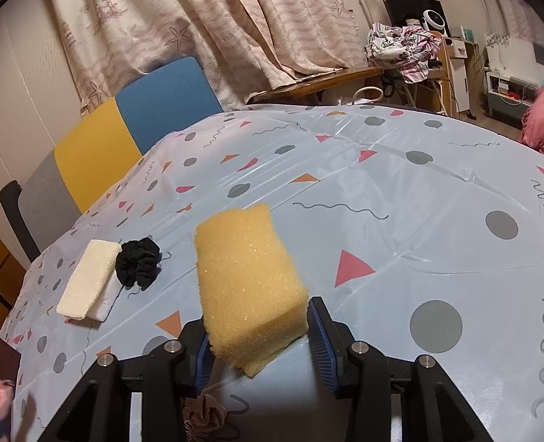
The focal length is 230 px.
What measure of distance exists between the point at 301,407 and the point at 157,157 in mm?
572

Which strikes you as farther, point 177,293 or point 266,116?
point 266,116

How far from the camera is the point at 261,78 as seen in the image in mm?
908

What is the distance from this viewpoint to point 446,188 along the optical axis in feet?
0.533

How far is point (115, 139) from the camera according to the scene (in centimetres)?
74.9

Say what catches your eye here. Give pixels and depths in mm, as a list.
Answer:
- cream cloth (88, 279): 196 mm
- patterned tablecloth (419, 202): 162 mm
- chair (134, 127): 766 mm
- brownish scrunchie (206, 415): 71 mm
- yellow sponge block (248, 275): 96 mm
- black scrunchie (138, 261): 194 mm

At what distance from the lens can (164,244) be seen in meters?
0.251

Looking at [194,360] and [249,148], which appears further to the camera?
[249,148]

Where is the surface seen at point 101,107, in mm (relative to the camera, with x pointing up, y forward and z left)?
(502, 706, 711)

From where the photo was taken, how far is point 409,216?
6.11 inches

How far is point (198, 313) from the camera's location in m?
0.155

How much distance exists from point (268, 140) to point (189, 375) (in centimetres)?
37.4

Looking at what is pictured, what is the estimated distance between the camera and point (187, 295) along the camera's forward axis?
17.4 cm

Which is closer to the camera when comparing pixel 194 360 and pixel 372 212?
pixel 194 360

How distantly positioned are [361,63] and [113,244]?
59.97 inches

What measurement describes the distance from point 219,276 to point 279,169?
0.215 metres

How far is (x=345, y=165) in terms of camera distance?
24.6cm

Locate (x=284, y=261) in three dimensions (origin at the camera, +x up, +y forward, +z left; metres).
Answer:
(-0.018, 0.102, -0.006)
